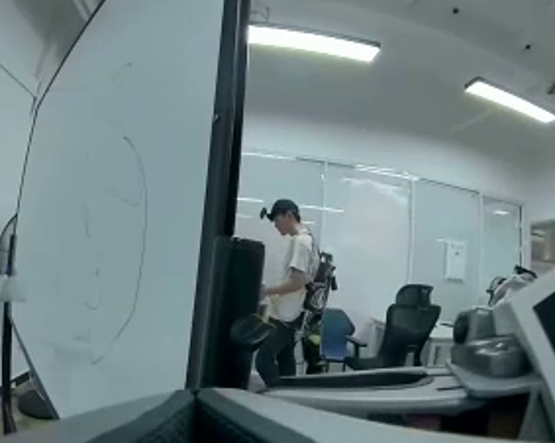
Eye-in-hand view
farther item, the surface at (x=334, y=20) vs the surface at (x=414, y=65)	surface at (x=414, y=65)
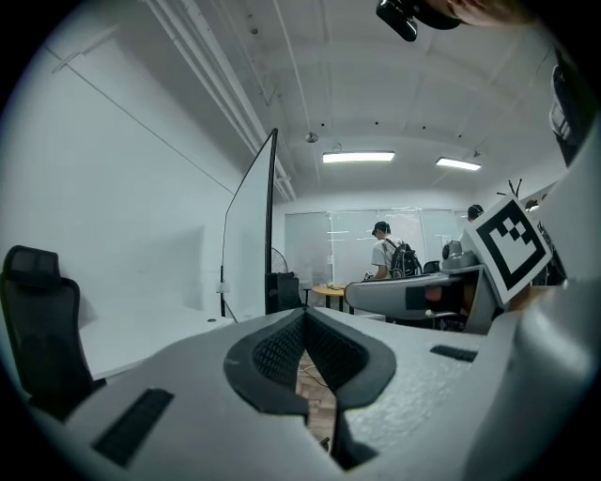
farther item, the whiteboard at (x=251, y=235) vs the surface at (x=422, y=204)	surface at (x=422, y=204)
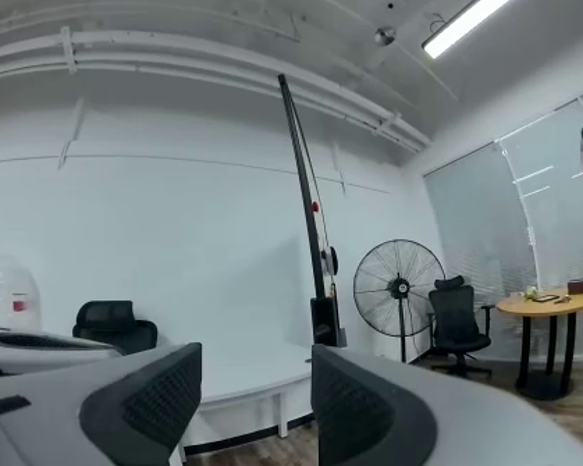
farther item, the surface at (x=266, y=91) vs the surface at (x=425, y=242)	surface at (x=425, y=242)
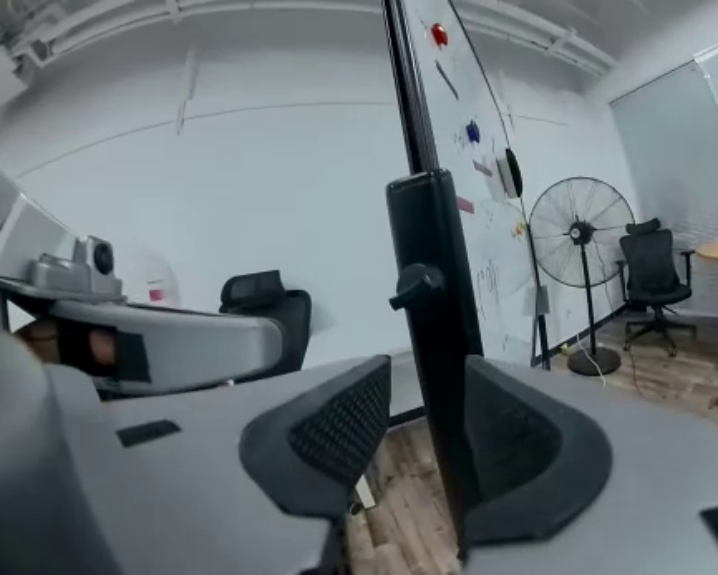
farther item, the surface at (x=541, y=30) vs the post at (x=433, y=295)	surface at (x=541, y=30)
